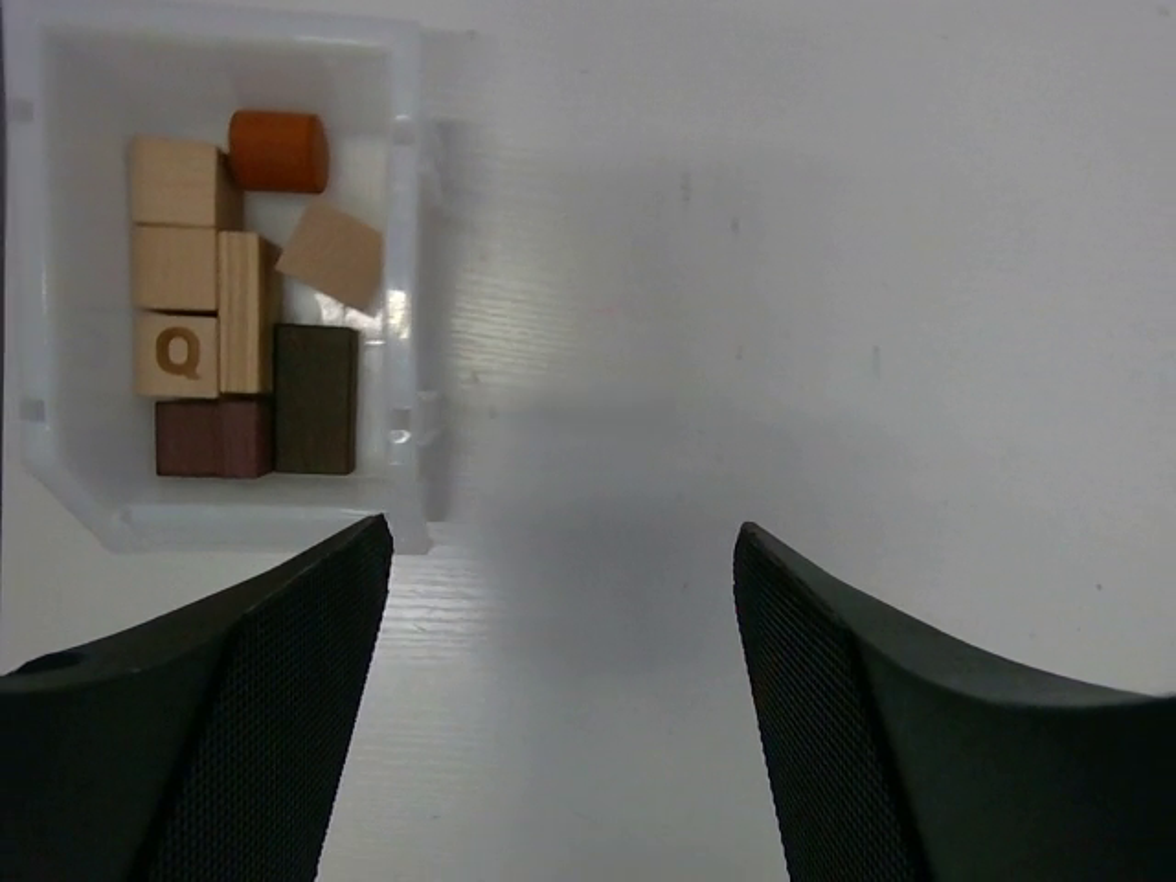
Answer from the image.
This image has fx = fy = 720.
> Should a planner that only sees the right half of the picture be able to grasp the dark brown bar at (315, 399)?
No
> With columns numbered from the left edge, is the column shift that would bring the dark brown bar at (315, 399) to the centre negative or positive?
Positive
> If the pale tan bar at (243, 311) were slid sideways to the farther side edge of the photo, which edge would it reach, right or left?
Right
